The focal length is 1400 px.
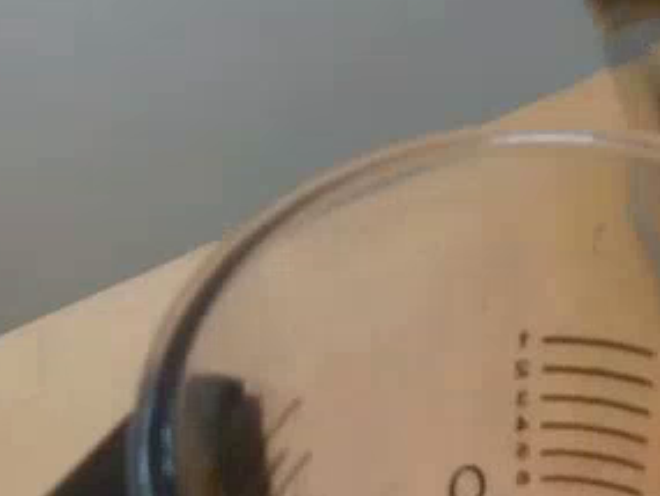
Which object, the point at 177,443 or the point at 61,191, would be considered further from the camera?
the point at 61,191

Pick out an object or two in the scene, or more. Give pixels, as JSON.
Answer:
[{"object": "clear measuring glass", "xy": [552, 270]}]

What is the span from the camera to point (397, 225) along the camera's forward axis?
0.379 feet

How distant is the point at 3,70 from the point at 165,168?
16.0cm

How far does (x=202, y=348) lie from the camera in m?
0.104

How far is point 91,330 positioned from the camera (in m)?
0.734

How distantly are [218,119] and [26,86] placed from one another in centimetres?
15.7

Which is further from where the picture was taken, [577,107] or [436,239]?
[577,107]

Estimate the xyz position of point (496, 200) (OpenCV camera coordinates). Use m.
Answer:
(0.014, -0.004, 0.115)

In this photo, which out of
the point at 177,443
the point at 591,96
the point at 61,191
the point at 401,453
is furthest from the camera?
the point at 61,191

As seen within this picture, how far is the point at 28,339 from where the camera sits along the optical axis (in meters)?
0.752

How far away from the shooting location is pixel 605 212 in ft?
0.374

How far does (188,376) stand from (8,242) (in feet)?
3.932

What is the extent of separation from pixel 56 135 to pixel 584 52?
45.9 cm

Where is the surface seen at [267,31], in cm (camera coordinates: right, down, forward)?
(-5.2, -18.1, 117.8)

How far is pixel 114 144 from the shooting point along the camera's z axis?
122.6cm

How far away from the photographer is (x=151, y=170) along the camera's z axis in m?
1.246

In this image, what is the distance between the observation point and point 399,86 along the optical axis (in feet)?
4.014
